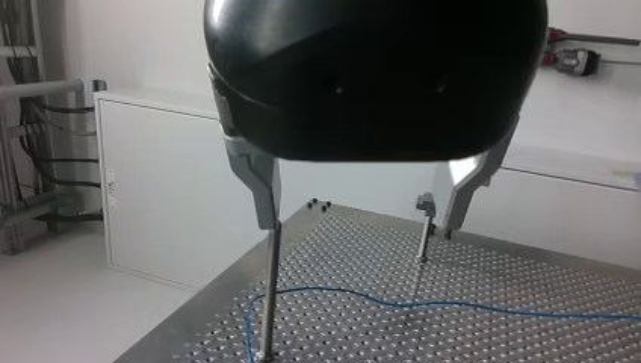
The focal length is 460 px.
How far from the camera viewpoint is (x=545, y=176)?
1.215 metres

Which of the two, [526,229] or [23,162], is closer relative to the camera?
[526,229]

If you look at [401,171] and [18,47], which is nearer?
[401,171]

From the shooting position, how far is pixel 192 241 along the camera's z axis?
168.8 centimetres

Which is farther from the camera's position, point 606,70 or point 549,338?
point 606,70

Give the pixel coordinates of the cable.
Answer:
(424,304)

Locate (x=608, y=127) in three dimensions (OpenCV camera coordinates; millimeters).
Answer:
(819, -197, 1336)

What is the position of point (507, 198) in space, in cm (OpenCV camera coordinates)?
(50.0, 0.8, 126.9)

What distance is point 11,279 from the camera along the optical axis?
1.749m

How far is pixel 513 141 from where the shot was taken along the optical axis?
4.742 feet

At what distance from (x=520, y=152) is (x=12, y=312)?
1.738 m

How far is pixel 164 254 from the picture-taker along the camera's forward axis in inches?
69.17

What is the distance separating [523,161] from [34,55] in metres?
1.859

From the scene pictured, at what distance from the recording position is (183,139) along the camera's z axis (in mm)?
1550

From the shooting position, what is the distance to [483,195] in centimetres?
129.1

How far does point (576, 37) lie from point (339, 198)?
2.632 ft

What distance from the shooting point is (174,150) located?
1.577 m

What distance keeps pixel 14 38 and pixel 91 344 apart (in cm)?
121.1
